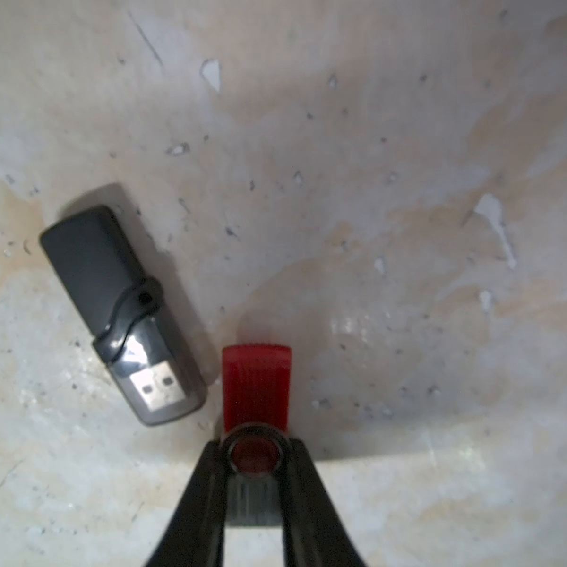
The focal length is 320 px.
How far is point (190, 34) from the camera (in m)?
0.068
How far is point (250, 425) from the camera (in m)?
0.085
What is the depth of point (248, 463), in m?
0.086
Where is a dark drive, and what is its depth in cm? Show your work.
Position in the image: (115, 294)
Edges: (75, 215), (179, 416)
Apparent size = sqrt((179 - 75)^2 + (416 - 215)^2) = 226 px
Real size: about 5.5 cm
Depth = focal length * real size / apparent size = 320 * 5.5 / 226 = 7.8 cm
